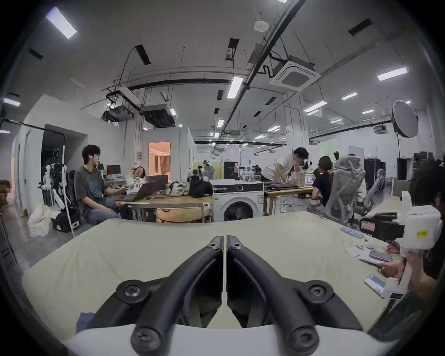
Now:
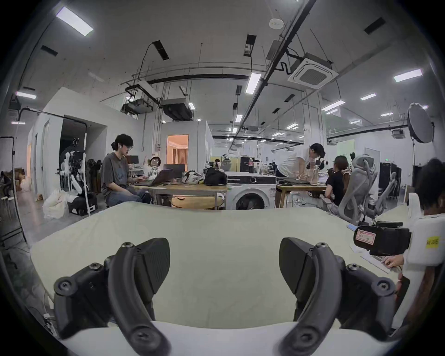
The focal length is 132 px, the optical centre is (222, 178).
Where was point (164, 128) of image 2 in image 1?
[145, 135]
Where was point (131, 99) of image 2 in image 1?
[112, 105]
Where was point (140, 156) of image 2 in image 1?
[122, 165]
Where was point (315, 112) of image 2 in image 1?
[296, 114]
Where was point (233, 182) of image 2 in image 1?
[219, 192]
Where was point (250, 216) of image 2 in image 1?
[242, 228]
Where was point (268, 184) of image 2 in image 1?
[256, 190]
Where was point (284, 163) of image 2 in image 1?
[268, 167]
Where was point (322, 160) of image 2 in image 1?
[306, 160]
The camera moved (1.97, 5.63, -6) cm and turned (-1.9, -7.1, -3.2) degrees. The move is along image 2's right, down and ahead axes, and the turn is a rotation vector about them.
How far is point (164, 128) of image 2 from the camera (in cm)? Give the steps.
In image 1: (145, 135)
Lens distortion: too large to triangulate
Depth ≈ 590.9 cm
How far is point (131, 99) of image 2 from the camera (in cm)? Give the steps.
In image 1: (112, 105)
Lens distortion: too large to triangulate
Depth ≈ 391.2 cm
